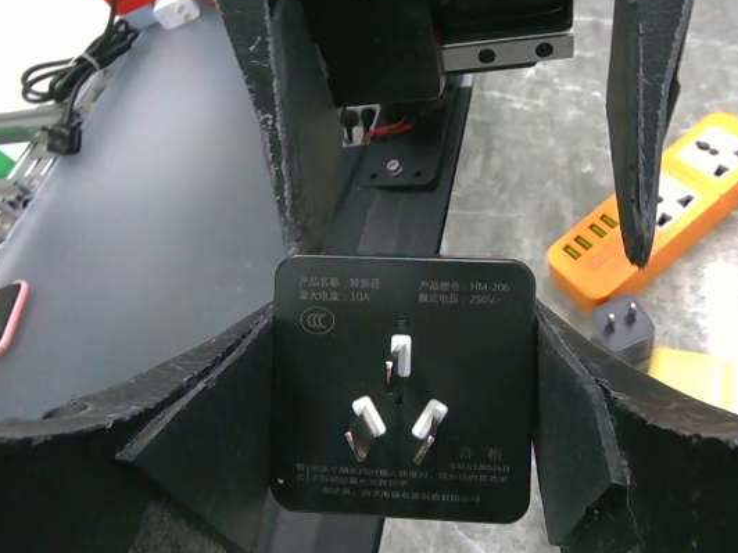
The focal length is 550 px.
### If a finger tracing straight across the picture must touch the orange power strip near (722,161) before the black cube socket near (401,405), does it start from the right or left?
right

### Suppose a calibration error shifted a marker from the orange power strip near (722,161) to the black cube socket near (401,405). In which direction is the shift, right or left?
left

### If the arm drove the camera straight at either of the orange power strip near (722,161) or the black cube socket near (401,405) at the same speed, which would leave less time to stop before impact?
the black cube socket

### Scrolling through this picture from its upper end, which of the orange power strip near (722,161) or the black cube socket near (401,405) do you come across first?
the orange power strip

